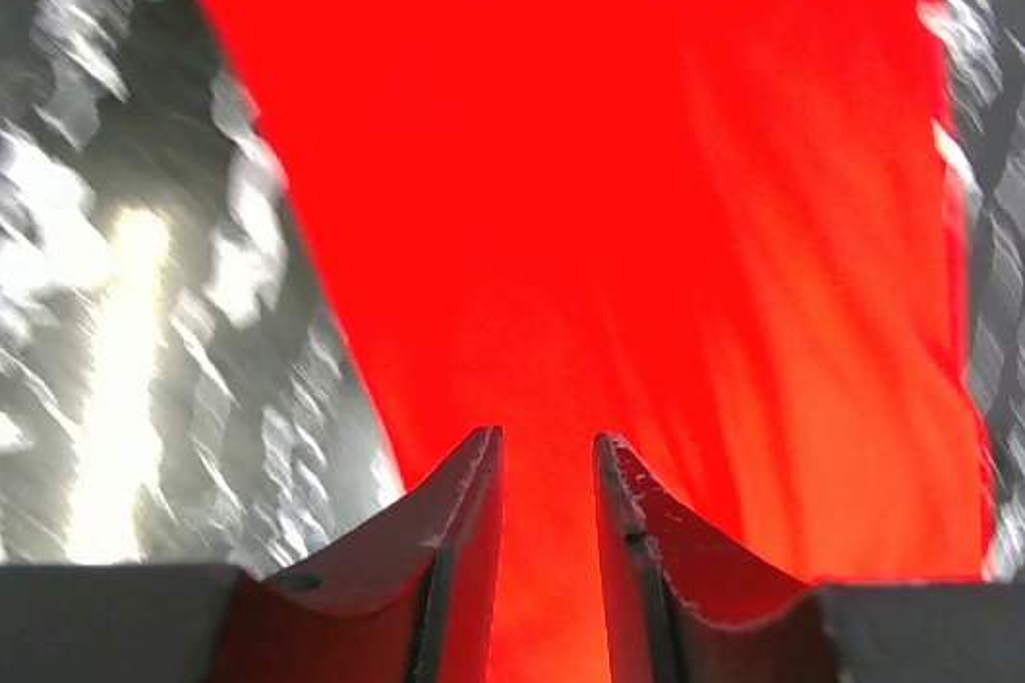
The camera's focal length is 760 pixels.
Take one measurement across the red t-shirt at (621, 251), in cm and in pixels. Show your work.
Real size ≈ 23.5 cm
Opposite edges: (358, 359), (951, 118)
Apparent size = sqrt((951 - 358)^2 + (359 - 118)^2) = 640 px
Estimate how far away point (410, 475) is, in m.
0.257
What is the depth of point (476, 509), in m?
0.105
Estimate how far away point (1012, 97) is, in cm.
29.2
